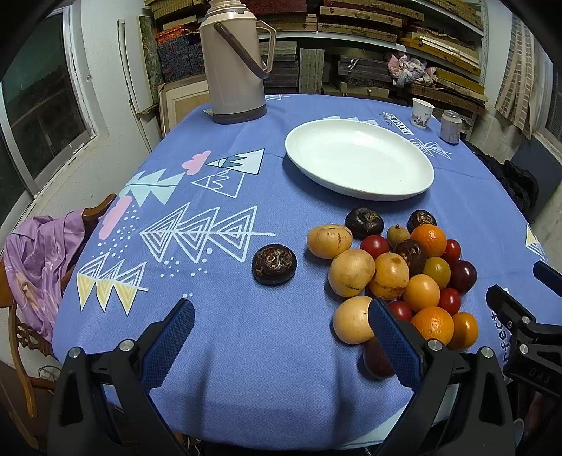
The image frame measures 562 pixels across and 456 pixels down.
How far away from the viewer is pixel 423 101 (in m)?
0.46

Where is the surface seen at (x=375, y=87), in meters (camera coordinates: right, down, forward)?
(0.640, -1.041, 1.108)

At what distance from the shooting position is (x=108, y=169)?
3.161 ft

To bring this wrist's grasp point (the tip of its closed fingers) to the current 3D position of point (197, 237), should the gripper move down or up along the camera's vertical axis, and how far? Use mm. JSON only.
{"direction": "up", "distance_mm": 36}

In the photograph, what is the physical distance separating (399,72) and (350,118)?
1.03 metres

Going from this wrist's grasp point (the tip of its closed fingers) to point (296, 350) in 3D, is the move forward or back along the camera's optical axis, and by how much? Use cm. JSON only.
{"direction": "forward", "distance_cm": 3.6}

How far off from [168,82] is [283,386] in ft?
5.91

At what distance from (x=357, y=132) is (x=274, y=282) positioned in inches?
14.46

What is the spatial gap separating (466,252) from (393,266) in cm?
16.3

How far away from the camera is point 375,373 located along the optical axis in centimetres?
12.9

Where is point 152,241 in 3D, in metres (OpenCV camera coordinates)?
(-0.172, 0.004, 0.251)

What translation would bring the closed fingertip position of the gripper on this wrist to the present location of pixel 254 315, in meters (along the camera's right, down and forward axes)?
(-0.025, 0.036, 0.059)

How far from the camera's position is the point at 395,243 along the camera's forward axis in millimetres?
217

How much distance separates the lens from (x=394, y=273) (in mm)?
166

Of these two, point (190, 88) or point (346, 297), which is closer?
point (346, 297)

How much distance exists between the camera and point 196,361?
159 millimetres

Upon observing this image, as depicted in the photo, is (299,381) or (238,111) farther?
(238,111)

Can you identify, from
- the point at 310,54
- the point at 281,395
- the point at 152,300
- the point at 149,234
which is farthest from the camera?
the point at 310,54

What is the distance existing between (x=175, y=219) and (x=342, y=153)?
298 mm

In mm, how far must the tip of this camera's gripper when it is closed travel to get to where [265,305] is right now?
73

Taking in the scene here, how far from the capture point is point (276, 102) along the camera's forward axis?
1.944ft

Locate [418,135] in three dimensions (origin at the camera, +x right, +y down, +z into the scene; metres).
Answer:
(0.368, -0.277, 0.447)

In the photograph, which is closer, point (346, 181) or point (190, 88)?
point (346, 181)

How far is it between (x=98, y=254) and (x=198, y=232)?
16.9 cm

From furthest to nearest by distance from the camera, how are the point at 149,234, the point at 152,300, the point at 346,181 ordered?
the point at 346,181, the point at 149,234, the point at 152,300

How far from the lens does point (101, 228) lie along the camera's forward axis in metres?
0.26

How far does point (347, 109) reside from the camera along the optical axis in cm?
55.0
